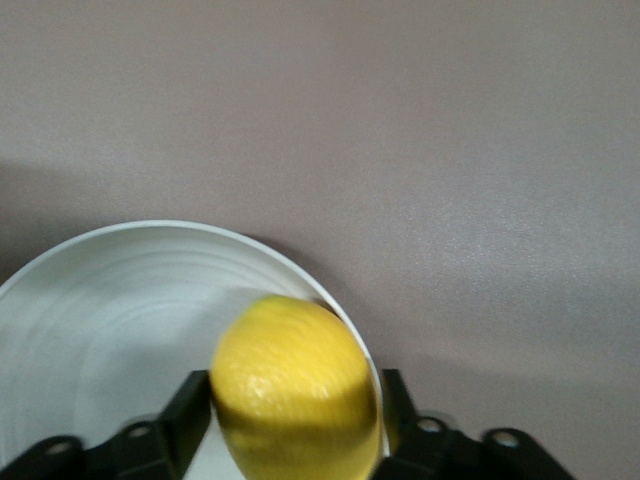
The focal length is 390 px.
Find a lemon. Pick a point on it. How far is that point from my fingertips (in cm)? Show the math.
Where the fingertips would meet: pixel (297, 382), depth ≈ 16.4 cm
Lemon: pixel (296, 393), depth ≈ 12.9 cm
Forward = object depth - fingertip depth = 12.9 - 16.4 = -3.5 cm
Right of the fingertips ≈ 0.2 cm
Down from the fingertips ≈ -0.9 cm
Total distance = √(forward² + right² + down²) = √((-3.5)² + 0.2² + (-0.9)²) = 3.6 cm
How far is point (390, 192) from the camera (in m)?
0.188
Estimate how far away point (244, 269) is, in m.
0.173
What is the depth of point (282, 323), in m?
0.142
